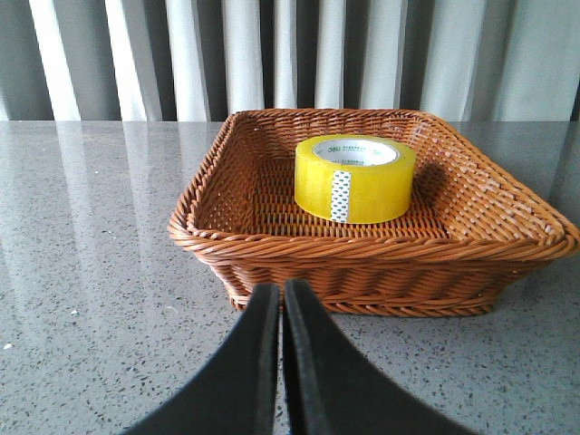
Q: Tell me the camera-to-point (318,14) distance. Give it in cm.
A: About 71.5 centimetres
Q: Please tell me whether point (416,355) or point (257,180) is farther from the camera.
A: Point (257,180)
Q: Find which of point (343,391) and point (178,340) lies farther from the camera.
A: Point (178,340)
